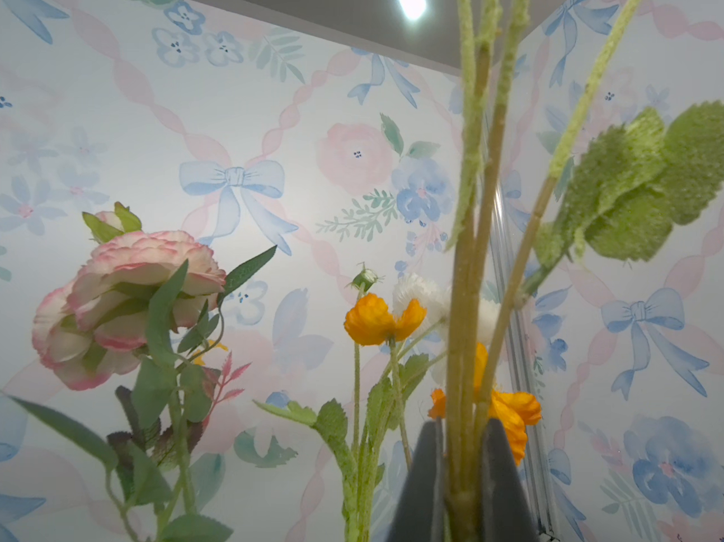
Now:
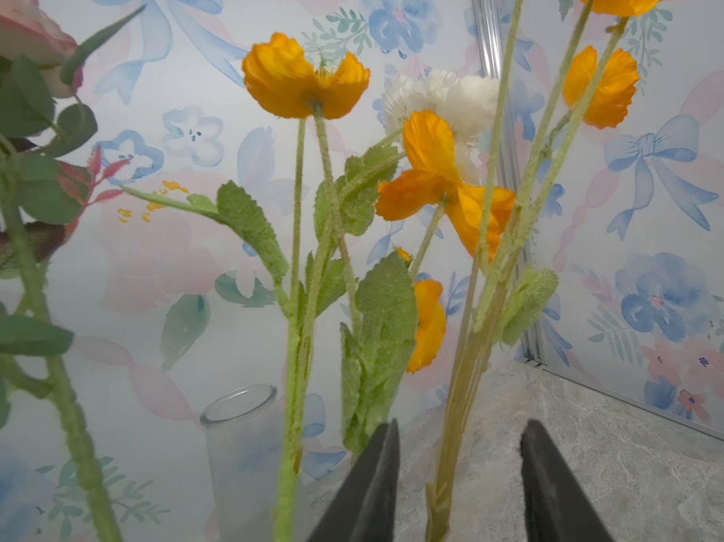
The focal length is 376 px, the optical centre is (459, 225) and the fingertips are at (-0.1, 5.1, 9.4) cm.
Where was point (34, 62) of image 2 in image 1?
[203, 293]
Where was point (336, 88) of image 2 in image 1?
[405, 327]
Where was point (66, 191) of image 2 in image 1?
[205, 392]
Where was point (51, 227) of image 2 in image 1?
[194, 424]
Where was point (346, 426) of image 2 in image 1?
out of view
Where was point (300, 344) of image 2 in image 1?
[360, 538]
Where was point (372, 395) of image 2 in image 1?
out of view
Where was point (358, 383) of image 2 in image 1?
out of view
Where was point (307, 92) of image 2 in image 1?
[386, 330]
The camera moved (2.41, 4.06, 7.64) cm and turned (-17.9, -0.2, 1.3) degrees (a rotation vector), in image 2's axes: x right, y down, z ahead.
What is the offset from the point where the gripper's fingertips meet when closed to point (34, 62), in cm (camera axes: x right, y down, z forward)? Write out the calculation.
Same point in image 1: (203, 293)
Lens distortion: small
Corrected for the turn = (203, 293) rotated by (17.9, 0.2, -1.3) degrees = (208, 180)
Disparity in x = 208 − 34 = 174 px
Pixels from centre = 208 − 459 = -251 px
Depth = (focal length × move right − pixels from centre × move ahead) / disparity = (376 × 2.41 − (-251) × 7.64) / 174 = (906.16 − (-1917.64)) / 174 = 2823.8 / 174 = 16.2 cm
Right of the camera ≈ -18.4 cm
Down from the camera ≈ -6.7 cm
From the fingertips = (right, down, depth) − fingertips = (-18.4, -6.7, 16.2) − (-0.1, 5.1, 9.4) = (-18.3, -11.8, 6.8) cm
Between the fingers? no
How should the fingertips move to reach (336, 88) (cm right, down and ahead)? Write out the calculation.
Same point in image 1: (405, 327)
Lens distortion: small, but non-square pixels can throw off triangulation
Estimated depth ≈ 16.3 cm
Right of the camera ≈ -5.3 cm
Down from the camera ≈ -5.6 cm
From the fingertips = (right, down, depth) − fingertips = (-5.3, -5.6, 16.3) − (-0.1, 5.1, 9.4) = (-5.2, -10.7, 6.9) cm
Between the fingers? no
